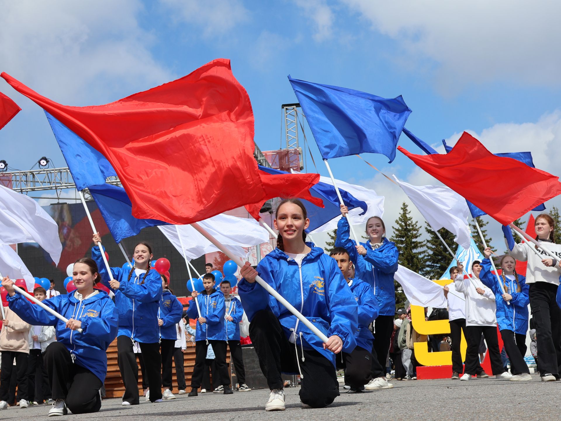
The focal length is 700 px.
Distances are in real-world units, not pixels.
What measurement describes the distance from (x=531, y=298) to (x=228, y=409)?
410cm

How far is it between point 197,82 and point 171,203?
4.56 feet

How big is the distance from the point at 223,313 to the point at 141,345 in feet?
12.8

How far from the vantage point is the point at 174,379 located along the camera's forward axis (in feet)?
50.0

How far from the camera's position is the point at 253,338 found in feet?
18.1

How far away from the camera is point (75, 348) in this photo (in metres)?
6.67

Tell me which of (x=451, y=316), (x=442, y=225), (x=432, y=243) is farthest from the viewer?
(x=432, y=243)

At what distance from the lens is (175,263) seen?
34156mm

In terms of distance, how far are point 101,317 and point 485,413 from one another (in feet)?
12.8

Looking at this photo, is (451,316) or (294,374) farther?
(451,316)

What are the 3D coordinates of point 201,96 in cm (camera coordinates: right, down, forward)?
(-72, -103, 638)

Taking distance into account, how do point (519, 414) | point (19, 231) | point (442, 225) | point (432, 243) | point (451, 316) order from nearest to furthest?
point (519, 414) → point (19, 231) → point (442, 225) → point (451, 316) → point (432, 243)

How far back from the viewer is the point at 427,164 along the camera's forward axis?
9164 millimetres

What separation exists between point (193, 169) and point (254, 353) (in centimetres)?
951

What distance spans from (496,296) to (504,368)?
3.89ft

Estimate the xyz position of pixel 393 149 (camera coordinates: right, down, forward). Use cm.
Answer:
(158, -85, 984)

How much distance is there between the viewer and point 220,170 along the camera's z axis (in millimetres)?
5750

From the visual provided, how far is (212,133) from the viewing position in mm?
6023

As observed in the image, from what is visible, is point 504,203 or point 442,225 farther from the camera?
point 442,225

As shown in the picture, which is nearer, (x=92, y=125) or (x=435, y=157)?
(x=92, y=125)

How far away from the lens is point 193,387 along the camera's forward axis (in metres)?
11.9

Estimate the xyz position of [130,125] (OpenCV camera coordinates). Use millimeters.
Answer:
(-1319, -745, 6184)

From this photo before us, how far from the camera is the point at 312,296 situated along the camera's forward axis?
558 centimetres
